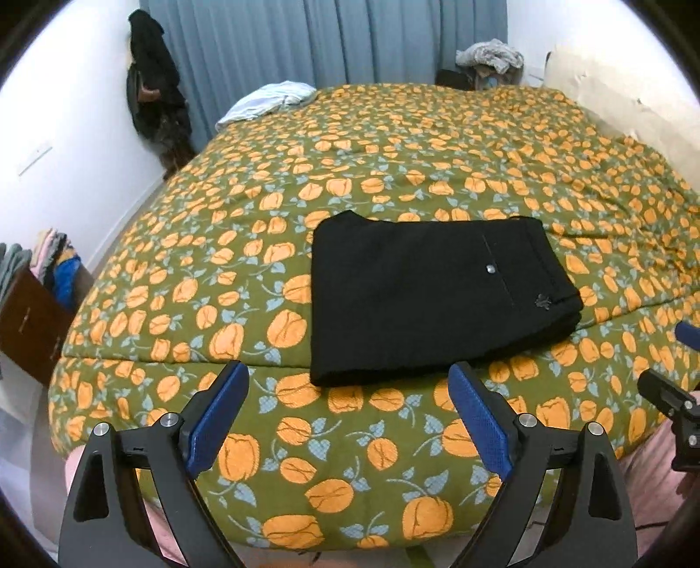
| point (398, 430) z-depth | 8.4 inches. |
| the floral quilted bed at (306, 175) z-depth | 20.0 inches. |
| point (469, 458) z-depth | 7.3 inches. |
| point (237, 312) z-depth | 12.7 inches. |
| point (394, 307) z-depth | 10.9 inches. |
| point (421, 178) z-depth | 18.4 inches. |
